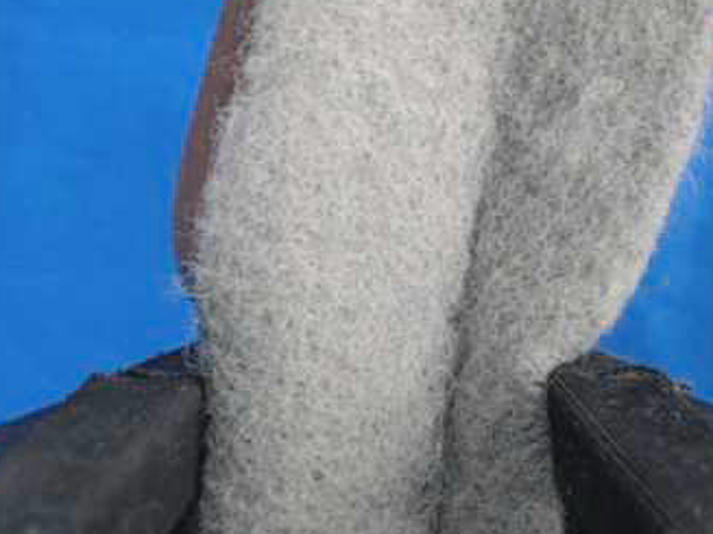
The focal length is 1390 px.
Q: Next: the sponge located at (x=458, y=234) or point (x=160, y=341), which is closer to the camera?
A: The sponge located at (x=458, y=234) is closer to the camera.
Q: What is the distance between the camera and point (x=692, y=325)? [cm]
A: It's roughly 28.3 cm from the lens.
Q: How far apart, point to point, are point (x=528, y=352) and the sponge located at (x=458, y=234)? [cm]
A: roughly 1.4 cm
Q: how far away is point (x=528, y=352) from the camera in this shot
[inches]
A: I'd estimate 5.5 in.
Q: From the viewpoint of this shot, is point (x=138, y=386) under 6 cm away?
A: nope
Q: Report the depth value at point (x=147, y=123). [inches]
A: It's about 11.1 in away.
